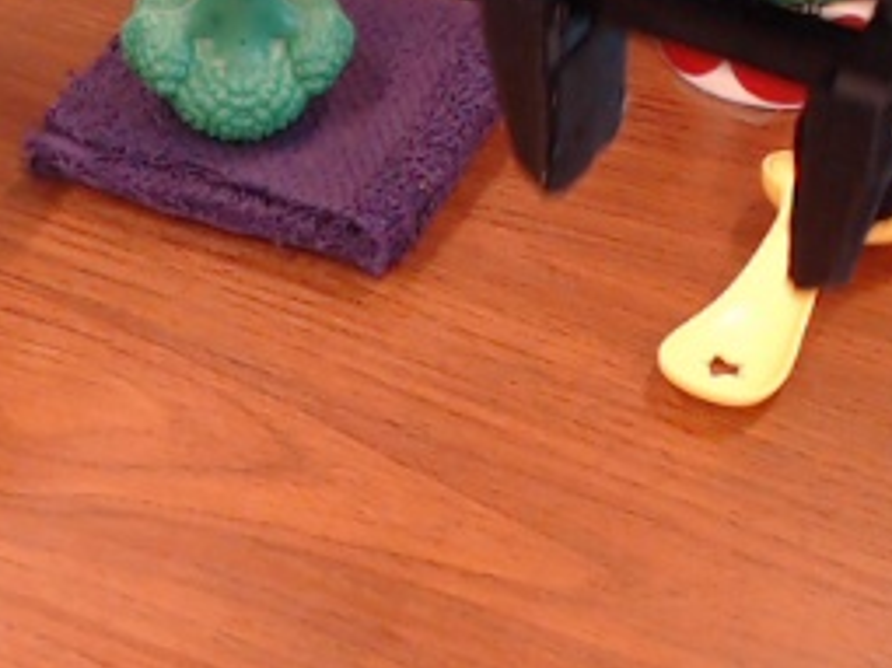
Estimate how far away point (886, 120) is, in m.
0.341
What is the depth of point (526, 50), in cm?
38.1
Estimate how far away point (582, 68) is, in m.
0.392
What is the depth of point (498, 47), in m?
0.385
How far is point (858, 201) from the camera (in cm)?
35.5
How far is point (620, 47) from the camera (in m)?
0.402
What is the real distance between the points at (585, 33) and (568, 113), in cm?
1.6
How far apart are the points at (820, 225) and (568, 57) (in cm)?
5.6
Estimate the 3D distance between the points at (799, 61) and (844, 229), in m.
0.030
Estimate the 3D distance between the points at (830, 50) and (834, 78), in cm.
0.7
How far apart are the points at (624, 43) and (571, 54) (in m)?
0.020
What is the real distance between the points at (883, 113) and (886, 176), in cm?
1.4
